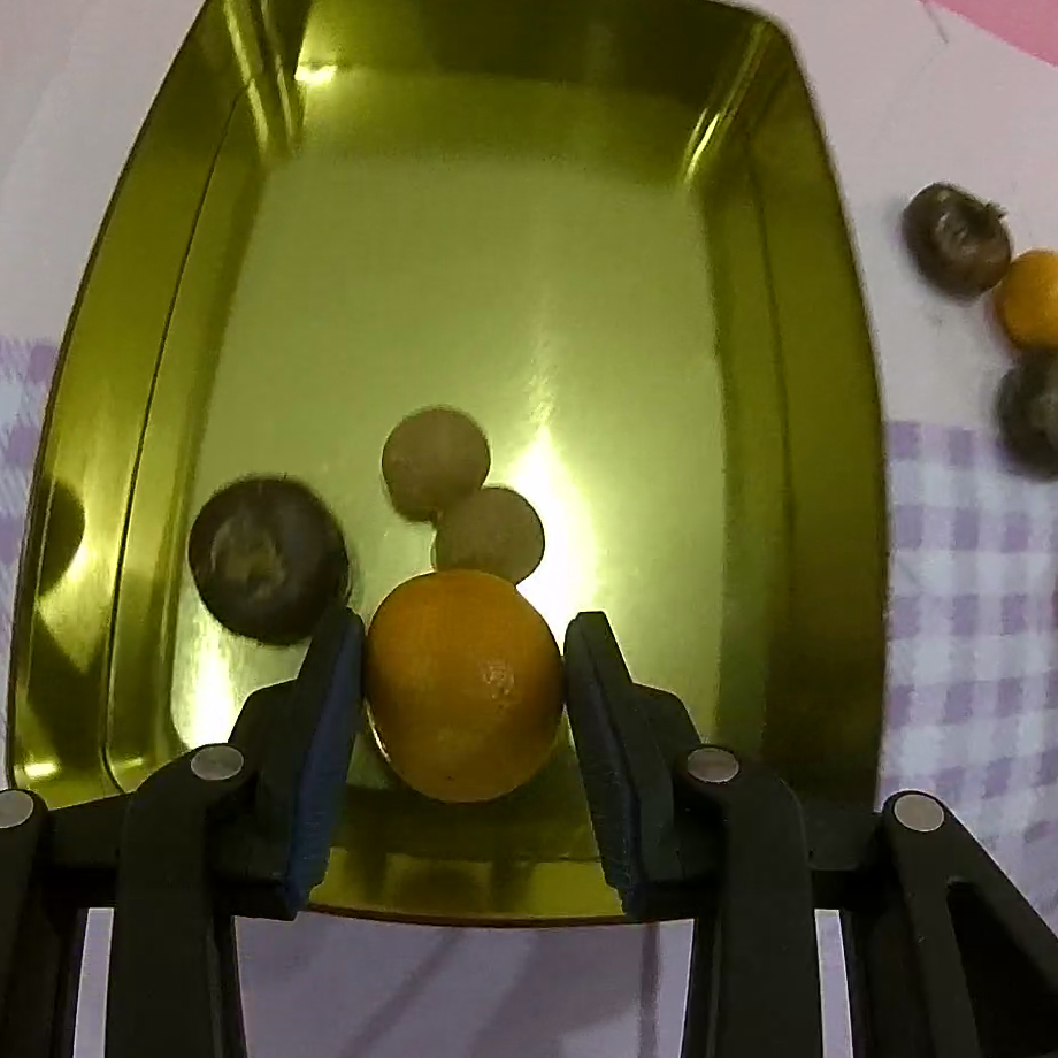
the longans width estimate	26 mm
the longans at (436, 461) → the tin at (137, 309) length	85 mm
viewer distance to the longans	157 mm
